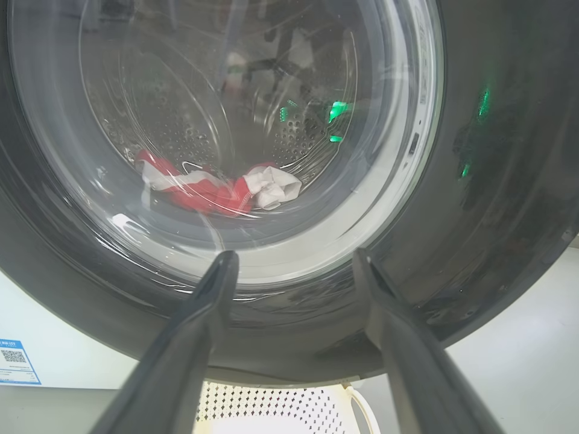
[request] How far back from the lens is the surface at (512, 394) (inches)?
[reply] approximately 24.5 inches
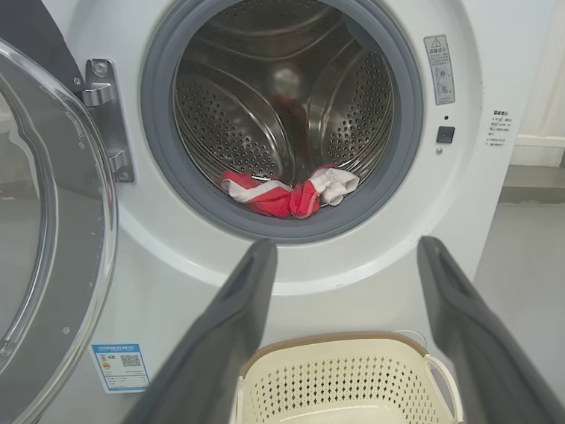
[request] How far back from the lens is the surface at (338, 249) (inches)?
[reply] approximately 21.1 inches
